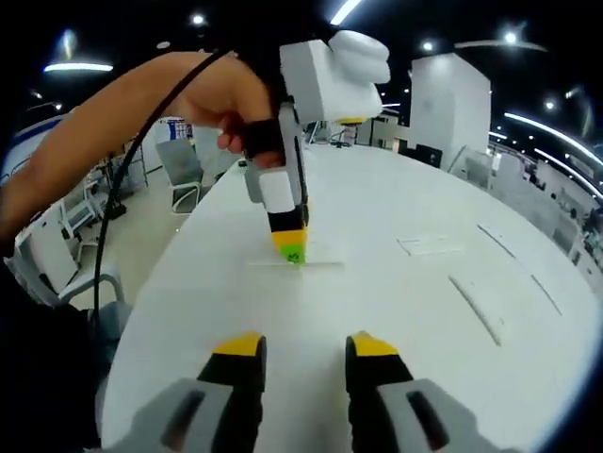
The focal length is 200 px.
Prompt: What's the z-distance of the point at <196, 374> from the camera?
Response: 3.9 in.

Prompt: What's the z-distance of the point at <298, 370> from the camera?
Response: 4.4 in.

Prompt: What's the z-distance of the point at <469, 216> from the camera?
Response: 14.0 in.

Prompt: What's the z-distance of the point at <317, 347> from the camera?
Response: 5.0 in.

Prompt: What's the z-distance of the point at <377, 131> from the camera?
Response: 205.4 in.

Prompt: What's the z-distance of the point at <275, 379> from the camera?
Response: 4.1 in.

